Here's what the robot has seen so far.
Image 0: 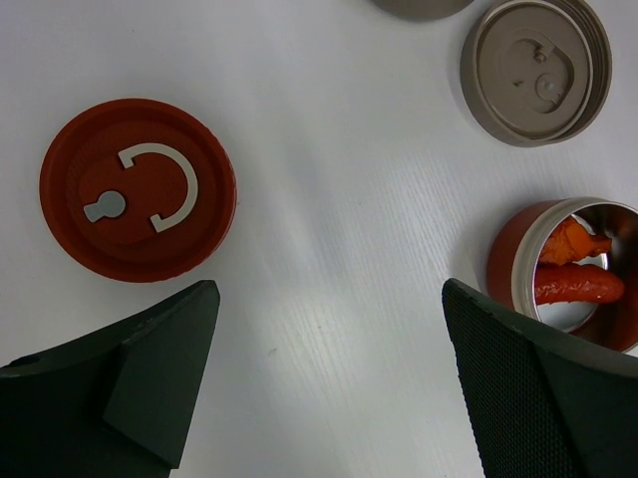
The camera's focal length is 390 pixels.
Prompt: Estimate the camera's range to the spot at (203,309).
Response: Its depth is about 13.4 centimeters.

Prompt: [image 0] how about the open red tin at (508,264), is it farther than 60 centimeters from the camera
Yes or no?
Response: no

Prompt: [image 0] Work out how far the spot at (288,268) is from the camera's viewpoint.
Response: I'd say 27.6 centimeters.

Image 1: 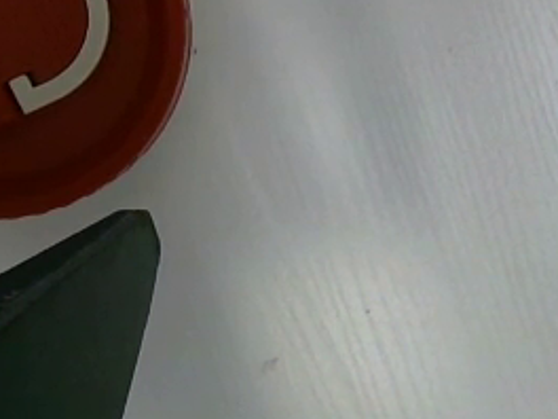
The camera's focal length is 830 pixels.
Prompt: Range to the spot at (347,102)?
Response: I'd estimate 27.7 centimeters.

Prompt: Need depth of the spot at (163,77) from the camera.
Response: 25.8 centimeters or so.

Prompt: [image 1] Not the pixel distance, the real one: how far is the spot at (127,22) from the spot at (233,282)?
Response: That's roughly 9.1 centimeters.

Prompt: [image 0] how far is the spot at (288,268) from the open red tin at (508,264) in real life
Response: That's roughly 15.5 centimeters.

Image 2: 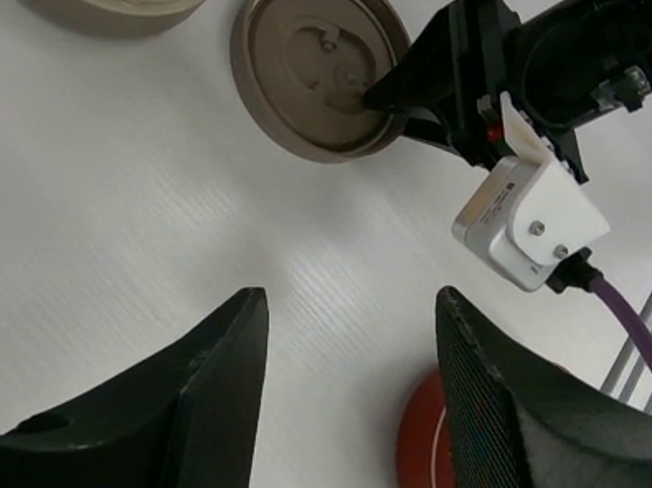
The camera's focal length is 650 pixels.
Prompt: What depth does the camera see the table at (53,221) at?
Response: Roughly 29.3 centimeters from the viewpoint.

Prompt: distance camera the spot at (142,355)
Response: About 30.8 centimeters from the camera.

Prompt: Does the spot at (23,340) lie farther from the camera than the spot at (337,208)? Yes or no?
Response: no

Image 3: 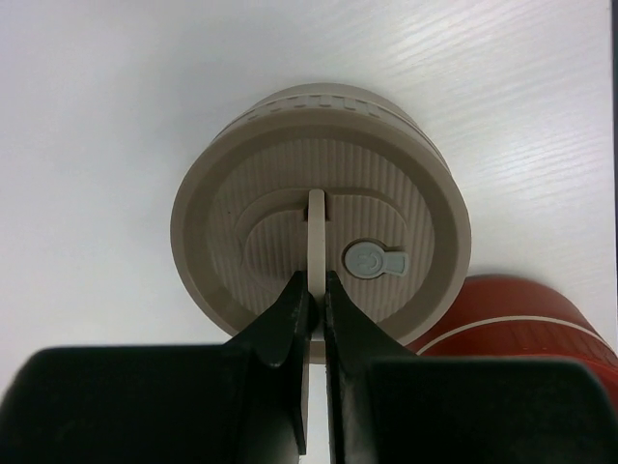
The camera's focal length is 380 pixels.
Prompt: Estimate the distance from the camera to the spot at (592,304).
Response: The spot at (592,304) sits about 22.0 centimeters away.

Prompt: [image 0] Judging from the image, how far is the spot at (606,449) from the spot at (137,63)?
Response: It's about 29.4 centimeters.

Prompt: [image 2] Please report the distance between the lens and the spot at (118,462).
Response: Roughly 6.1 centimeters.

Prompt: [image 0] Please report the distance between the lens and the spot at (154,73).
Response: Close to 25.4 centimeters.

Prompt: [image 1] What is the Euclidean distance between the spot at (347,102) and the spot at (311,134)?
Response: Around 1.6 centimeters.

